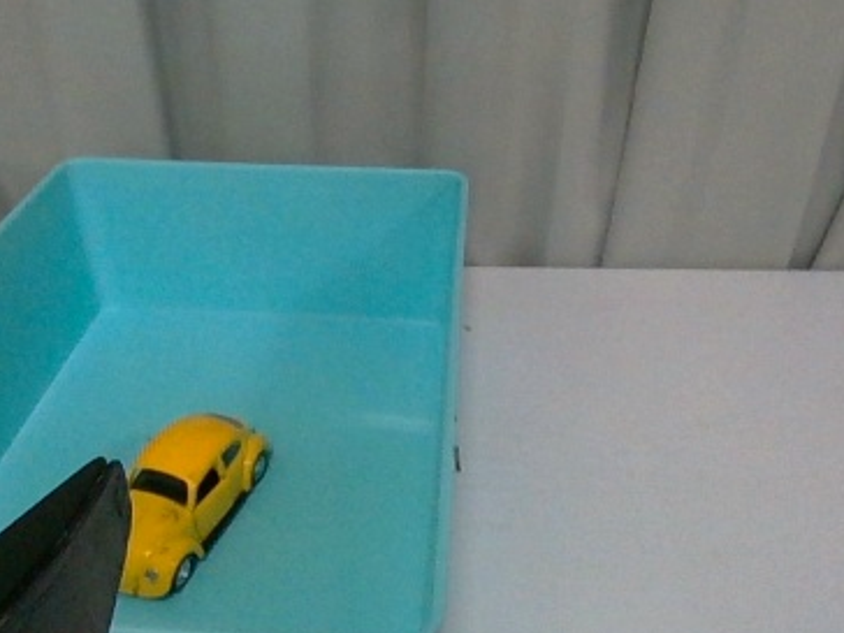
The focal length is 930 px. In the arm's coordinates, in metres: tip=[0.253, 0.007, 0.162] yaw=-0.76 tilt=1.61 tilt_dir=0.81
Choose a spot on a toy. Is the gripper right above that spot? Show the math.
Toy: pixel (193, 497)
Spot straight below the gripper: below the picture
Offset right in the picture ≈ -0.091 m
Offset up in the picture ≈ 0.217 m
Picture right, in the arm's axes = (cos(yaw), sin(yaw)) = (cos(-0.76), sin(-0.76)) = (0.725, -0.689)
Picture up, in the arm's axes = (-sin(yaw), cos(yaw)) = (0.689, 0.725)
Move = offset right × picture right + offset up × picture up = -0.091 × (0.725, -0.689) + 0.217 × (0.689, 0.725) = (0.084, 0.220) m
Goal = tip + move = (0.253, 0.007) + (0.084, 0.220) = (0.337, 0.227) m
Length of the move = √(0.084² + 0.220²) = 0.235 m
Lined up (within 0.02 m)? 0.235 ≥ 0.02, so no
